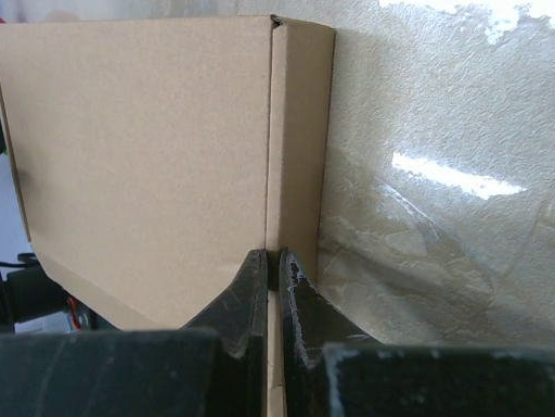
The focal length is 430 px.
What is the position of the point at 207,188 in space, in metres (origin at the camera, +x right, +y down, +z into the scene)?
(-0.025, -0.007, 0.154)

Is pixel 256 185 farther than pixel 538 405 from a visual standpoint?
Yes

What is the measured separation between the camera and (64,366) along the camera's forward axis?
32 mm

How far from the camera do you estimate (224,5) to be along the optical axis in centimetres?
18.8

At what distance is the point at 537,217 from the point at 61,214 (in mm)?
227

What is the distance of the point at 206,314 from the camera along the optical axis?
0.09 m

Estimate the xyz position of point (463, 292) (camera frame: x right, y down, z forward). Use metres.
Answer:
(0.054, 0.025, 0.124)

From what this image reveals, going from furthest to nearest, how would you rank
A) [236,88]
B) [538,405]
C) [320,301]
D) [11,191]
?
[11,191] → [236,88] → [320,301] → [538,405]

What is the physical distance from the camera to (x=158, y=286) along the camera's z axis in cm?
19.4

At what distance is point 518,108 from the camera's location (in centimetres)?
10.3

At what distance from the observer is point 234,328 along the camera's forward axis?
0.08m

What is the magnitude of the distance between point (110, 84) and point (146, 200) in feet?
0.16

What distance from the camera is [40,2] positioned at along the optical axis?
43.1 cm

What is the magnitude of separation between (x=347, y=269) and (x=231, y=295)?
7.1 cm

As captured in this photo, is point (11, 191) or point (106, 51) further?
point (11, 191)

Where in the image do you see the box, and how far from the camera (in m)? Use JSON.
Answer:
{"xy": [142, 156], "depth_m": 0.172}

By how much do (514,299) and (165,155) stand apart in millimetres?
126

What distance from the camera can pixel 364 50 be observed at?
135 millimetres
